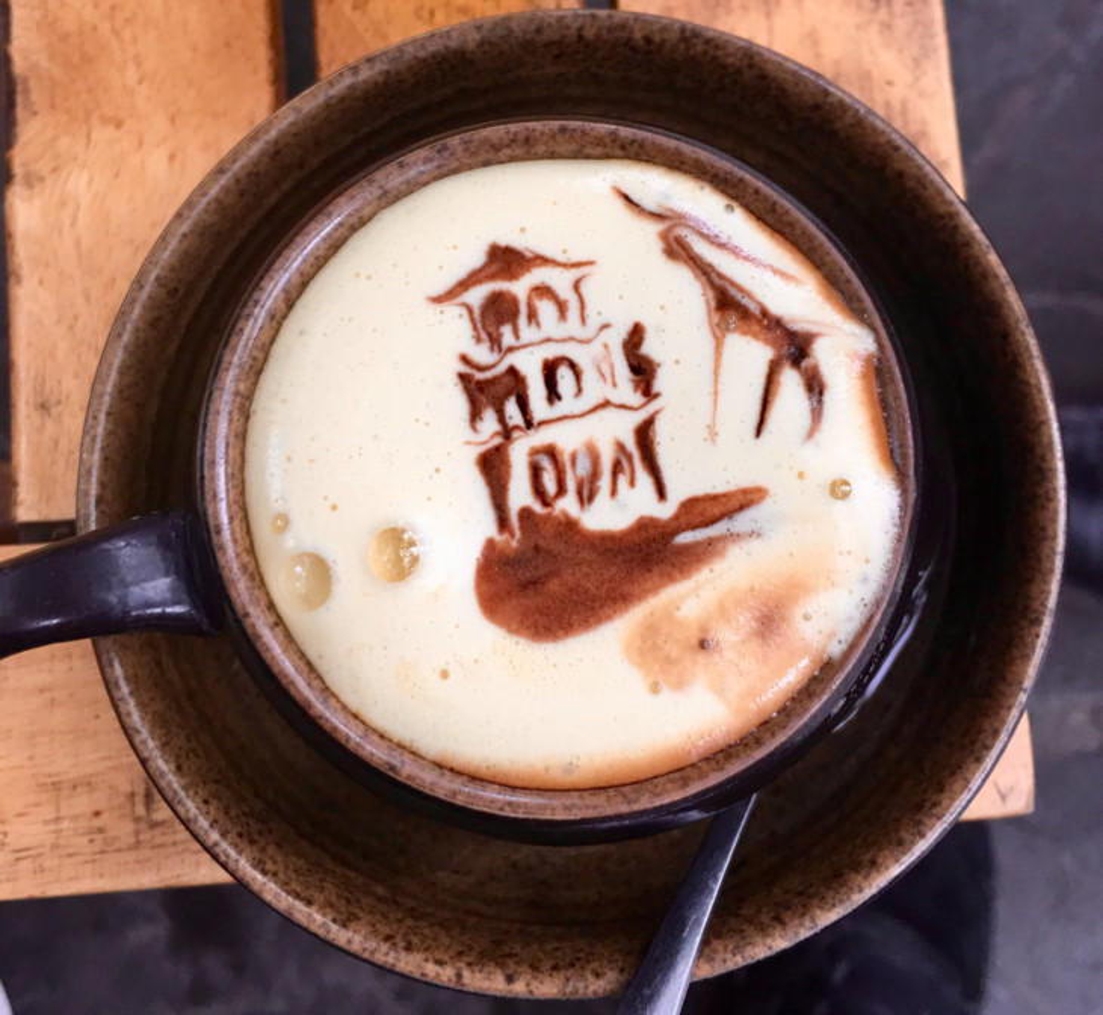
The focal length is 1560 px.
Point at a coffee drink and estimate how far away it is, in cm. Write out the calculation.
Location: (571, 473)
Opposite edges: (250, 459), (902, 491)
Span in pixels = sqrt((902 - 250)**2 + (491 - 459)**2) = 653 px
Actual span ~ 7.7 cm
Depth = focal length * actual span / span in pixels = 1560 * 7.7 / 653 = 18.4 cm
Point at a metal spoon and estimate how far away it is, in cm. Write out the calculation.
Location: (686, 922)
Opposite edges: (642, 1014), (748, 796)
Span in pixels = sqrt((748 - 642)**2 + (1014 - 796)**2) = 242 px
Actual span ~ 2.9 cm
Depth = focal length * actual span / span in pixels = 1560 * 2.9 / 242 = 18.7 cm
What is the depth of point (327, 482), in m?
0.184
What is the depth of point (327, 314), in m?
0.186
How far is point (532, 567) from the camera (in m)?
0.183
